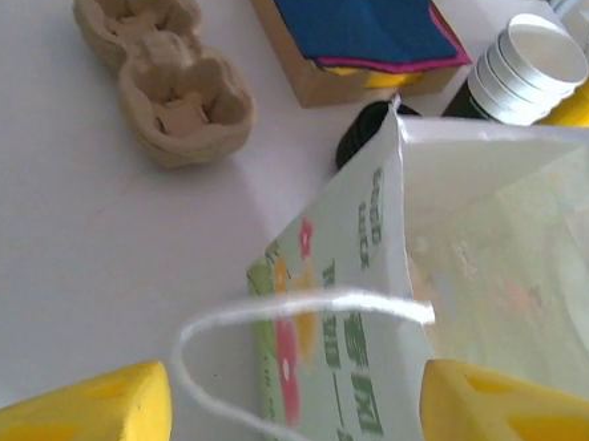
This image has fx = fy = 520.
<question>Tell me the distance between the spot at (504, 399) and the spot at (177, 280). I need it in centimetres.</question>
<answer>37.0cm</answer>
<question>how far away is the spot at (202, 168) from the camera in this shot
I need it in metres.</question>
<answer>0.482m</answer>
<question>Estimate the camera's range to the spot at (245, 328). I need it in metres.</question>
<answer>0.422m</answer>
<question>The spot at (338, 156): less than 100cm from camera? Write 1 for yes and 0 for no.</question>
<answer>1</answer>
